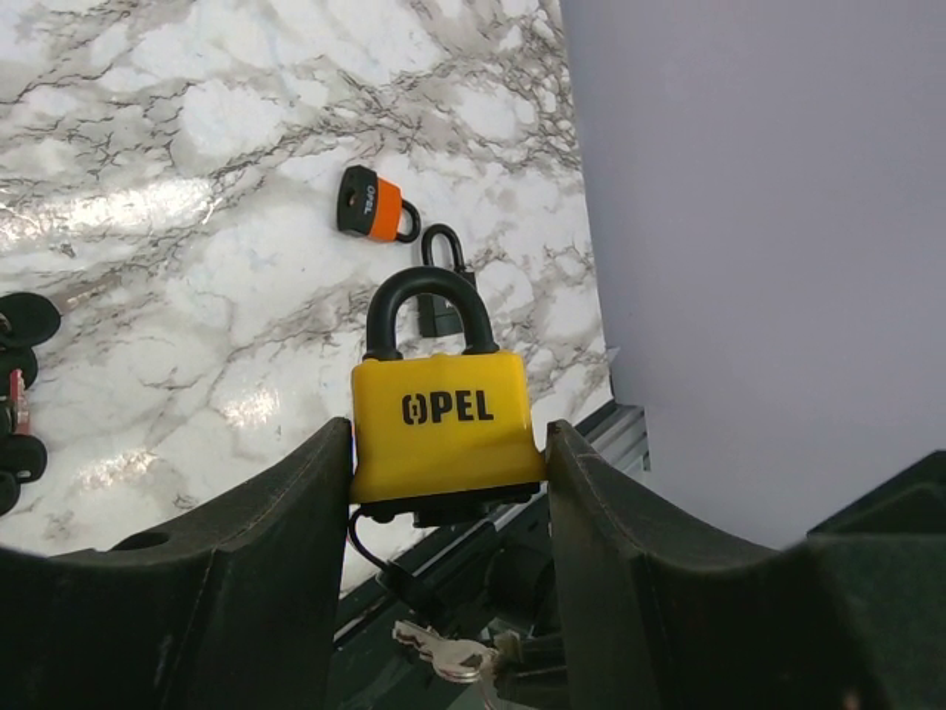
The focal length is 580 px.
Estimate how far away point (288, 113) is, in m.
0.375
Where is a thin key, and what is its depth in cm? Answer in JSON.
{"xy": [461, 661], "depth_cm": 17.2}
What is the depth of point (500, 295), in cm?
54.2
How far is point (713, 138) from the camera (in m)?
0.584
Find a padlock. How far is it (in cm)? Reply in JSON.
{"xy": [445, 444], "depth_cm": 13.5}
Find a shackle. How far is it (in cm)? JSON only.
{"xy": [419, 280], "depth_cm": 15.5}
